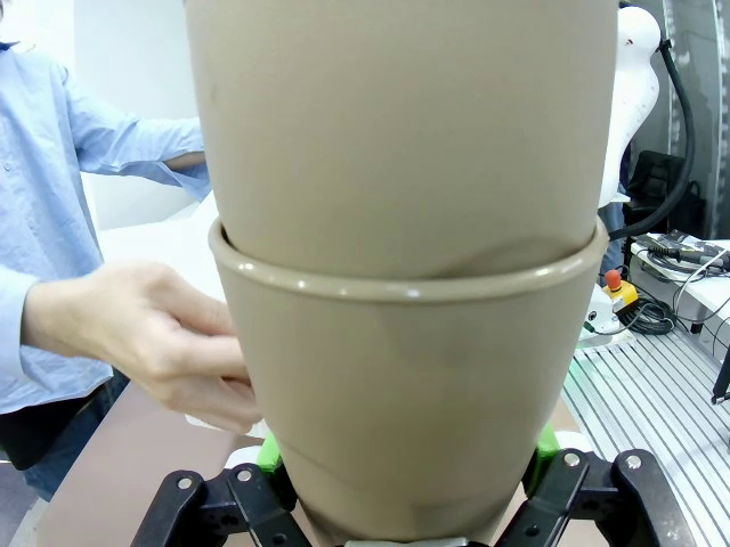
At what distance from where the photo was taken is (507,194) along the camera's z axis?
0.183 feet

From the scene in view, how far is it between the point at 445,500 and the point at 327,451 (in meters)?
0.031

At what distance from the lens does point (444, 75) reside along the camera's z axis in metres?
0.048

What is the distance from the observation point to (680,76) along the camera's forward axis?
7.725 feet

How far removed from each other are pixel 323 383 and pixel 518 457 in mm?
53

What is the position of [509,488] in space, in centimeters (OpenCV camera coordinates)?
(3.7, 5.4, 9.5)

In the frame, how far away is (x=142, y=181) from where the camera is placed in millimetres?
2048

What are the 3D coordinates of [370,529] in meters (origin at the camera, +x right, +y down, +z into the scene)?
(0.001, 0.063, 0.092)

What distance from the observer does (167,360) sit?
0.201m

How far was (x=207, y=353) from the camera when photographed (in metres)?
0.212

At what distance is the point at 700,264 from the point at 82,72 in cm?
244.9

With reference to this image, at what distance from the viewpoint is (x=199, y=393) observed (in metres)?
0.217

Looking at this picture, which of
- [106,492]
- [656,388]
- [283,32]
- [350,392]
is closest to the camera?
[283,32]

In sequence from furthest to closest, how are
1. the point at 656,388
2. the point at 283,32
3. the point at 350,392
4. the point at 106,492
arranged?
the point at 656,388 > the point at 106,492 > the point at 350,392 > the point at 283,32

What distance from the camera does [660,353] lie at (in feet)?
2.367

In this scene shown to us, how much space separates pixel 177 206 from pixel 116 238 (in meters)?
1.137

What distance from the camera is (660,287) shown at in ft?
2.904

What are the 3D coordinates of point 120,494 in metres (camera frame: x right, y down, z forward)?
(-0.270, 0.234, 0.355)

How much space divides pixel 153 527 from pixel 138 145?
60.7cm

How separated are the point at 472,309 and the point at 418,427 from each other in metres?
0.026

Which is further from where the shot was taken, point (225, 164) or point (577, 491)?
point (577, 491)

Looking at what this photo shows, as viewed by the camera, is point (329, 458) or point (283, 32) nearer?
point (283, 32)

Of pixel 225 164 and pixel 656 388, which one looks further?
pixel 656 388
